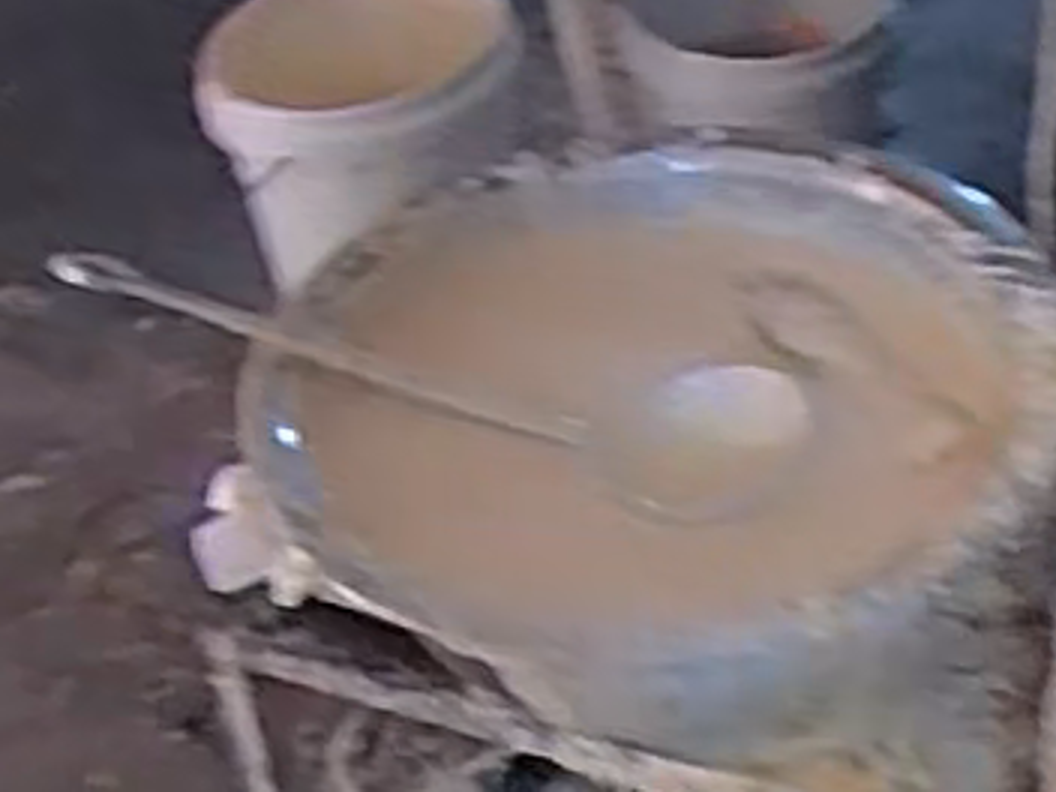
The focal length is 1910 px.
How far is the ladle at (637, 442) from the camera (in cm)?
94.7
